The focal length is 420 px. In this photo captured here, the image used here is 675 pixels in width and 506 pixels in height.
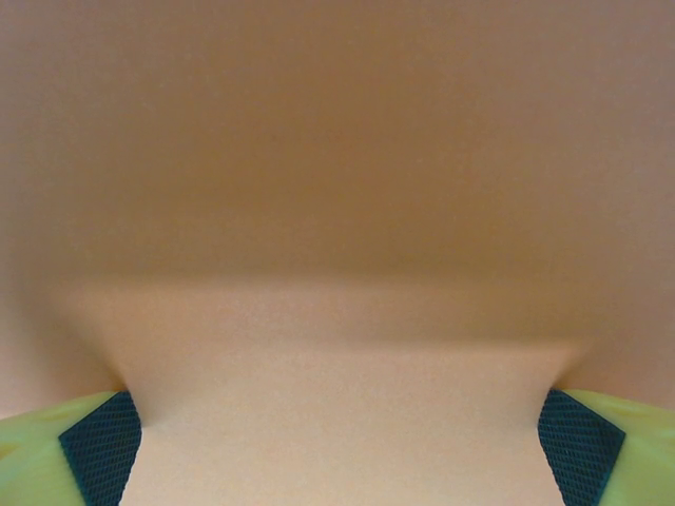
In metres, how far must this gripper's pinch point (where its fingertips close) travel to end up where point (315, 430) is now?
0.008

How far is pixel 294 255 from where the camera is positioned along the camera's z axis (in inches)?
2.82

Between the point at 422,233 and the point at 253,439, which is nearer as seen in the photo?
the point at 422,233

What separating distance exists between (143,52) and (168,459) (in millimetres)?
91

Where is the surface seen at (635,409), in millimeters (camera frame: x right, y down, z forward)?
(56, 29, 76)

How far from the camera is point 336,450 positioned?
98mm

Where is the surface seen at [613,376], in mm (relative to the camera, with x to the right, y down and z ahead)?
(59, 26, 86)

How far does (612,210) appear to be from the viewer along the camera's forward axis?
6.7 cm

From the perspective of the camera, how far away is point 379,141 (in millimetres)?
62

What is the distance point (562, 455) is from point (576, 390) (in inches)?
0.54

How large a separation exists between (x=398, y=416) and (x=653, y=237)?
60 millimetres

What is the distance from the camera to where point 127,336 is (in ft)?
0.267

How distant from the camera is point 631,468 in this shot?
0.214ft

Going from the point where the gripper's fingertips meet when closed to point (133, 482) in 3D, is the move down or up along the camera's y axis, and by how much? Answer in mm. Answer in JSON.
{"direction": "down", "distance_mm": 24}

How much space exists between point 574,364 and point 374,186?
57 millimetres

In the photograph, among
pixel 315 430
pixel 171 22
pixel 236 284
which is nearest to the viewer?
pixel 171 22

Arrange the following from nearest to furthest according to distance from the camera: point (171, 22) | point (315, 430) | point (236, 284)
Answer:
point (171, 22) → point (236, 284) → point (315, 430)

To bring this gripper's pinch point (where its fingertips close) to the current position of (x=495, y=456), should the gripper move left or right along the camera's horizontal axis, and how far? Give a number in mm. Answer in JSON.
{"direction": "right", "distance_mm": 38}

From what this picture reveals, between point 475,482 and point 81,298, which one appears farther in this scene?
point 475,482

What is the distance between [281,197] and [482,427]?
7.0 centimetres

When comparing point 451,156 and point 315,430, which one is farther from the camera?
point 315,430

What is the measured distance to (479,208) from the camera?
0.219 feet

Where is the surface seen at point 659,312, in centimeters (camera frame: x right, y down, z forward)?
(6.2, 1.1, 7.7)

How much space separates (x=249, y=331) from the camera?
3.16 inches

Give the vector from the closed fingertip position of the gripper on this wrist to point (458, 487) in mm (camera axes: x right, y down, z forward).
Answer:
(31, 25, 13)

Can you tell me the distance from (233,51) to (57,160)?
0.033 metres

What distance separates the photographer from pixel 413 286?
75 mm
